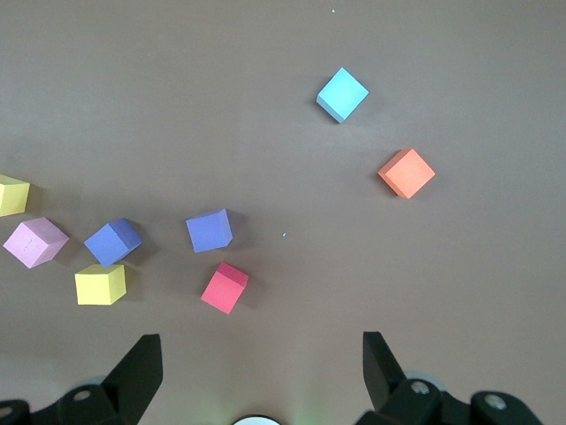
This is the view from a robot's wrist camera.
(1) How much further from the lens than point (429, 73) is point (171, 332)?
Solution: 0.096 meters
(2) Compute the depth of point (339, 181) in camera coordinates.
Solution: 0.638 meters
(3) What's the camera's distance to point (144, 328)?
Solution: 0.699 meters
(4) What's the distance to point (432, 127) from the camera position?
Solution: 0.616 meters
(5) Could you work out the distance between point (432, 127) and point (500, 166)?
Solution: 0.145 meters
